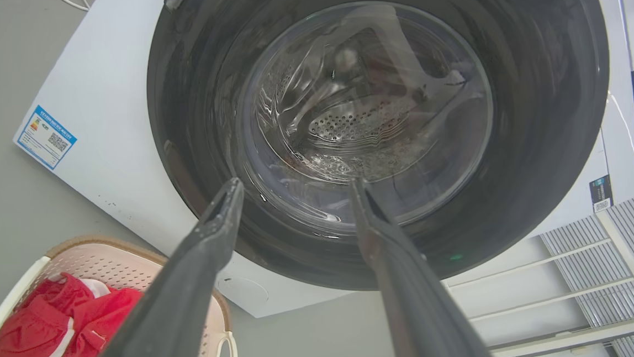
<question>The point at (x=445, y=251) closer than the point at (x=464, y=60)?</question>
<answer>nope</answer>
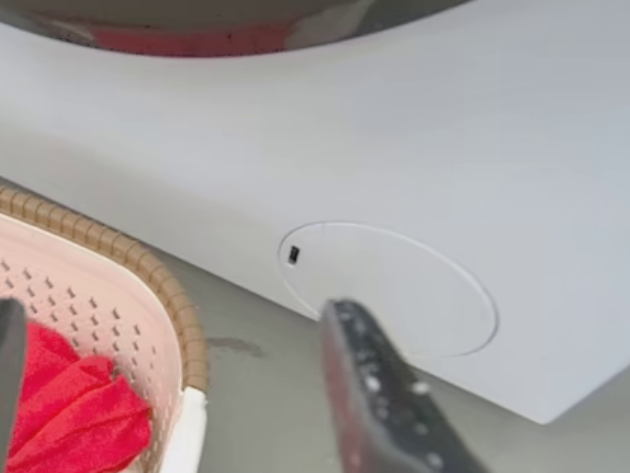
<question>The point at (x=55, y=451) closer than the point at (x=407, y=316)?</question>
<answer>yep</answer>
